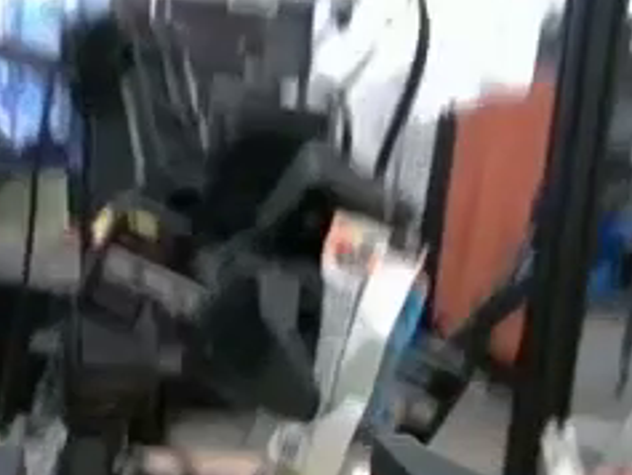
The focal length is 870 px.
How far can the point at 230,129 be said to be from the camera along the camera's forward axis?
1.487 feet

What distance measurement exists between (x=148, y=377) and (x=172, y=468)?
98 mm

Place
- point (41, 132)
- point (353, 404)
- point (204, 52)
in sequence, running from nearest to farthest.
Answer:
point (353, 404), point (204, 52), point (41, 132)

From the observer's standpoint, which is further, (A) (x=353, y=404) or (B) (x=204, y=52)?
(B) (x=204, y=52)

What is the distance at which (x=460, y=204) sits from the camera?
521.9 centimetres

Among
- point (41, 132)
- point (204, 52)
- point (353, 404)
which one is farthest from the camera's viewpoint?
point (41, 132)

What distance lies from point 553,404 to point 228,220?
14.97 inches

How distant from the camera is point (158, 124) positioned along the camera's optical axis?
58.0 centimetres

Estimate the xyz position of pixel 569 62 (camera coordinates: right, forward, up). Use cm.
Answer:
(18.3, 72.6, 13.0)

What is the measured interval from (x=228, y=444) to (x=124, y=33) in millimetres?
510

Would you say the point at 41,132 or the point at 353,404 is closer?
the point at 353,404

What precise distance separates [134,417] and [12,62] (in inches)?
31.95

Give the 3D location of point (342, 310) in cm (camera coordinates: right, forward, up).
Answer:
(0.8, 31.0, -2.6)

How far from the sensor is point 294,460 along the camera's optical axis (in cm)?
32.8

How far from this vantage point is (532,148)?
468.7 cm

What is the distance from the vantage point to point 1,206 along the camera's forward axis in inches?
54.86

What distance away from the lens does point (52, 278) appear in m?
1.099

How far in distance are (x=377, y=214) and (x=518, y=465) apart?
0.406 metres

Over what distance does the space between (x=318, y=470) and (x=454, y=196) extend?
5.037 meters

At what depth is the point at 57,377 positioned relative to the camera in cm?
68.9

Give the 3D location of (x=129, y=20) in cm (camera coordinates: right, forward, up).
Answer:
(-13.6, 62.7, 15.8)

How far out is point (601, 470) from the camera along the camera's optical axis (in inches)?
61.49
